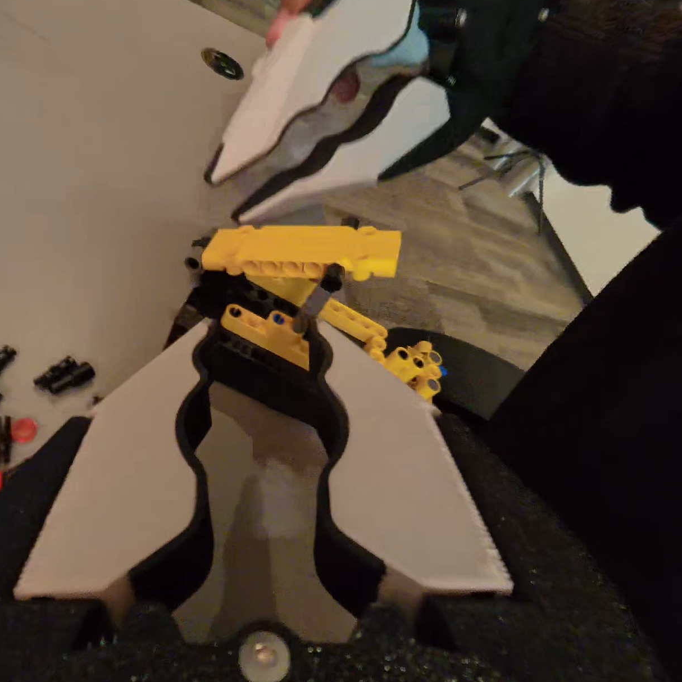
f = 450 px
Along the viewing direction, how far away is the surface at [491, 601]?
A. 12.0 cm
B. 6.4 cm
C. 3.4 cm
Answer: B.
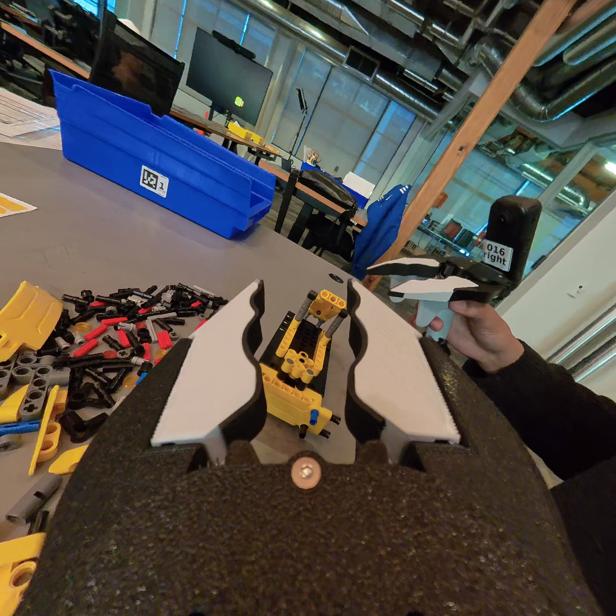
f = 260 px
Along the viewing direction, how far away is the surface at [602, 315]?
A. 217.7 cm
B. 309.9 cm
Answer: A.
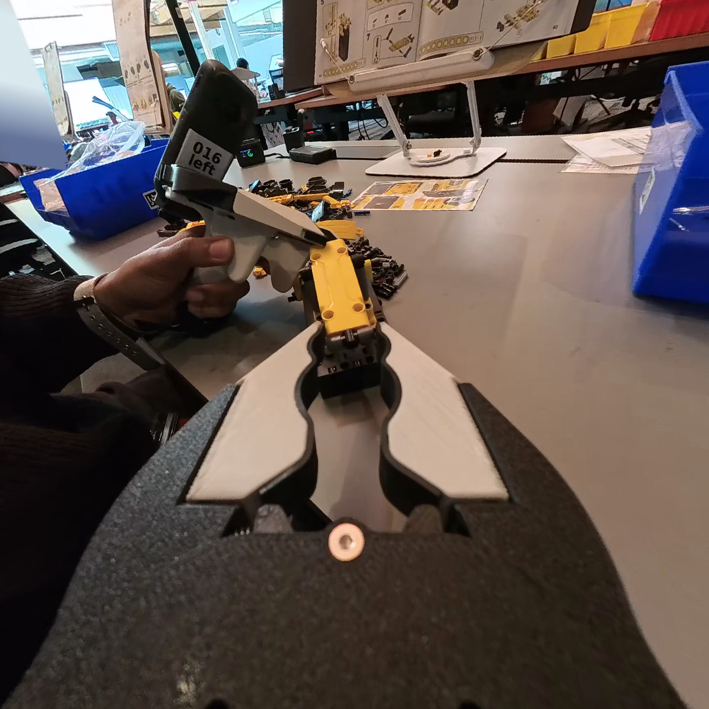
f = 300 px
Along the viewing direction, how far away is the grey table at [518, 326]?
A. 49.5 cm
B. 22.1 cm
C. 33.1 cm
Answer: B.
